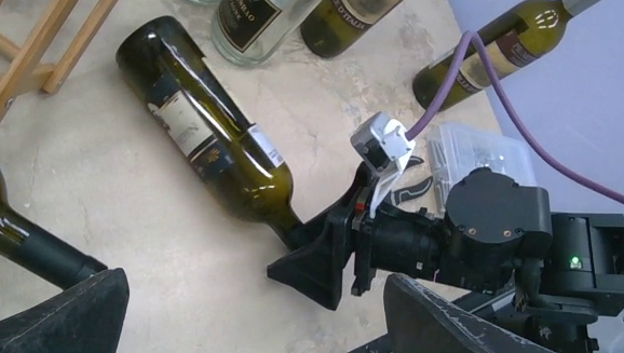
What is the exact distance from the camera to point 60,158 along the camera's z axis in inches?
15.72

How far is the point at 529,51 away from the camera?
24.26 inches

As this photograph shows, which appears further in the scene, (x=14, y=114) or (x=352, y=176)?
(x=352, y=176)

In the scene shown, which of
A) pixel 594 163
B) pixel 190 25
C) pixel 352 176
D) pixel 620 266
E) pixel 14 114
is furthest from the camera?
pixel 594 163

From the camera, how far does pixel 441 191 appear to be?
68.0cm

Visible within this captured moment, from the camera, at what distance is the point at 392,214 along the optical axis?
41.1 cm

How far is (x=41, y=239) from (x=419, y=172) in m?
0.51

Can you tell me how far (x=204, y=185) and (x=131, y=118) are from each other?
98 millimetres

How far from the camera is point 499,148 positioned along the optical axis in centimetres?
76.0

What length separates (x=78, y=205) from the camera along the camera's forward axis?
39.5cm

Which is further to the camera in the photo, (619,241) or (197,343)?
(197,343)

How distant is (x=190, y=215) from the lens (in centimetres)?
45.4

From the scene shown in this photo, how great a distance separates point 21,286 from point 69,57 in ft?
0.65

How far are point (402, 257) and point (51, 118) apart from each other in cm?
33.4

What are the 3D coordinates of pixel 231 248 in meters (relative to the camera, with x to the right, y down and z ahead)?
(-0.083, 0.074, 0.468)

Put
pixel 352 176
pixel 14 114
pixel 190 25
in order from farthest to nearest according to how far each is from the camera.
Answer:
pixel 352 176, pixel 190 25, pixel 14 114

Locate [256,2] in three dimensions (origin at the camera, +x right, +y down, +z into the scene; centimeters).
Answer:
(-5.6, -17.2, 46.9)

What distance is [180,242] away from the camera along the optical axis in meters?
0.44

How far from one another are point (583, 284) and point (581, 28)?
23.35 inches

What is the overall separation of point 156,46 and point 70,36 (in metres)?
0.10

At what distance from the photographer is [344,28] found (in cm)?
59.1

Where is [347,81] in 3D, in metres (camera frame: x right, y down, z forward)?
(0.047, -0.130, 0.658)

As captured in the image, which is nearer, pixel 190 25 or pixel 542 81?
pixel 190 25
